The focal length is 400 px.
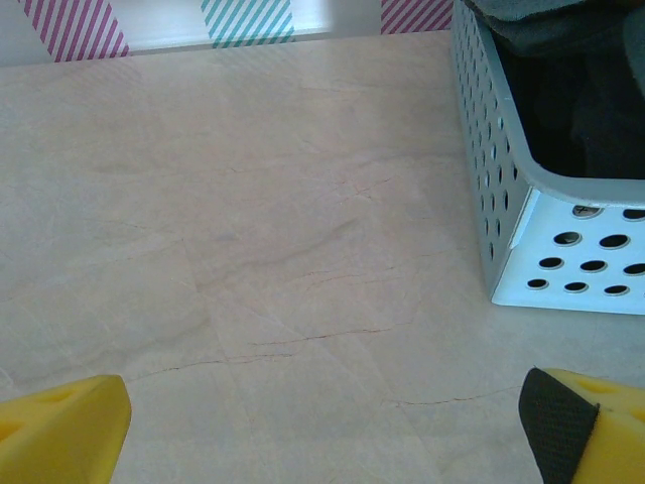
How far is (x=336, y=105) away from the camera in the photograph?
30.6cm

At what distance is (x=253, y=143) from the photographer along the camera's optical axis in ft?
0.929

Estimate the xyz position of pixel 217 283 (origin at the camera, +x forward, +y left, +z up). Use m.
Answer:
(0.205, 0.052, -0.021)

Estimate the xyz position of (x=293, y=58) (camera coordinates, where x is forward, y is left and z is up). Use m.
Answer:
(0.365, 0.022, 0.171)

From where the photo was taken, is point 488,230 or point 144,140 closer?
point 488,230

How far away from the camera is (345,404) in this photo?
0.525 ft

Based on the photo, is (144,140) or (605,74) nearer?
(605,74)

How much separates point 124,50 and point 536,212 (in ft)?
1.454

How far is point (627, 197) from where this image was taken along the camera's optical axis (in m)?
0.114

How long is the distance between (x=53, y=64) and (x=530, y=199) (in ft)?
1.568

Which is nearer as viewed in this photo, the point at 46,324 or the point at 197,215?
the point at 46,324

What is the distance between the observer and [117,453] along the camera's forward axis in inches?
3.52

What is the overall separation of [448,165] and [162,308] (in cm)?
18.7

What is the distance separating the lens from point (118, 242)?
232 mm

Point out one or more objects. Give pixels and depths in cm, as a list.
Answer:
- basket (501, 192): 15.9 cm
- grey t-shirt (569, 40): 14.4 cm

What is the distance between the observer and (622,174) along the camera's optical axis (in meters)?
0.136

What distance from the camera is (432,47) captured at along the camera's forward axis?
1.161ft

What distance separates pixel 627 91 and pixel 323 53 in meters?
0.284
